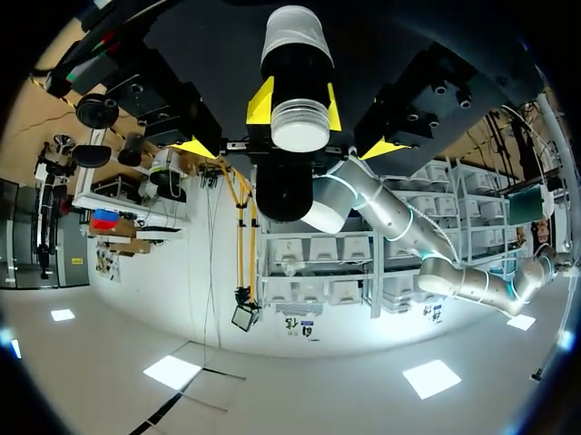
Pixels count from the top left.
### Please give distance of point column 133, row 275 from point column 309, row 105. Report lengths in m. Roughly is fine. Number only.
3.8

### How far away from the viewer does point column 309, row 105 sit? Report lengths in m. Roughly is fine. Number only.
0.1

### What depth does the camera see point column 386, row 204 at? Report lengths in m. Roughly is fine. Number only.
0.4

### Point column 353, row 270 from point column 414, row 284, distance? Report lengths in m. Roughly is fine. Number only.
0.8

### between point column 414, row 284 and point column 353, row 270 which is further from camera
point column 353, row 270

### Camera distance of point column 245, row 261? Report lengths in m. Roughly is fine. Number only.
2.2

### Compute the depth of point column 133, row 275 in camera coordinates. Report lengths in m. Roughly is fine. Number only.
2.5

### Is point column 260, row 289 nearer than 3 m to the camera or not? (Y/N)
Y

